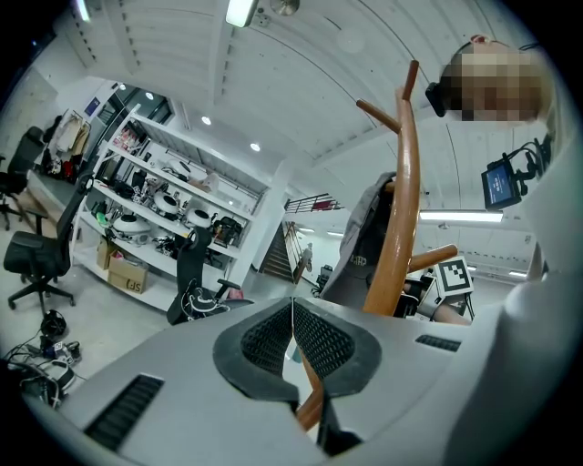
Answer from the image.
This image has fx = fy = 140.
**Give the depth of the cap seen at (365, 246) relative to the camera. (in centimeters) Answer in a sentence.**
Along the camera's viewing axis, the cap seen at (365, 246) is 29.6 centimeters out.

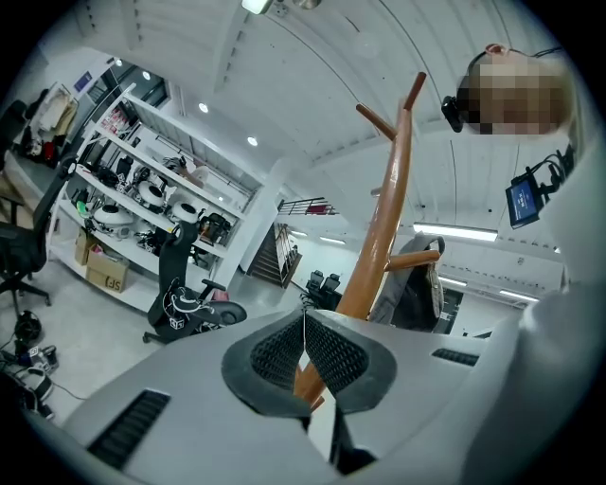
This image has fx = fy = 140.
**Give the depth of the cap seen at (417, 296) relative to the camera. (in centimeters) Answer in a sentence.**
Along the camera's viewing axis, the cap seen at (417, 296) is 22.3 centimeters out.

